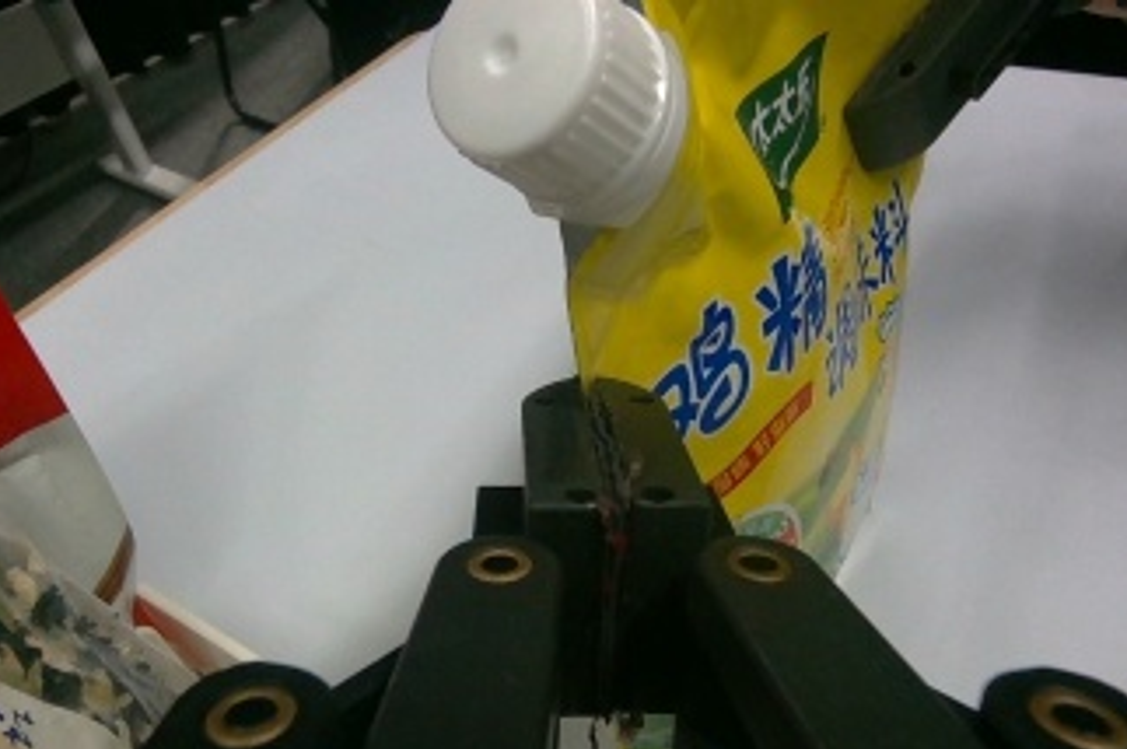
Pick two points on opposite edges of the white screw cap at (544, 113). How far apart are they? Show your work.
Physical size ≈ 3.0 cm
Edge pixels: (435, 113), (687, 113)
Size in pixels = 687 - 435 = 252 px
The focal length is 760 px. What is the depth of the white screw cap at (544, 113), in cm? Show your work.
Distance = focal length × physical size / size in pixels = 760 × 3.0 / 252 = 9.0 cm
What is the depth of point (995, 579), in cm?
23.4
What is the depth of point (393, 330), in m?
0.34
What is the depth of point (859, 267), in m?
0.16
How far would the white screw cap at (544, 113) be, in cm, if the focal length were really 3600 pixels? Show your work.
Distance = focal length × physical size / size in pixels = 3600 × 3.0 / 252 = 42.9 cm
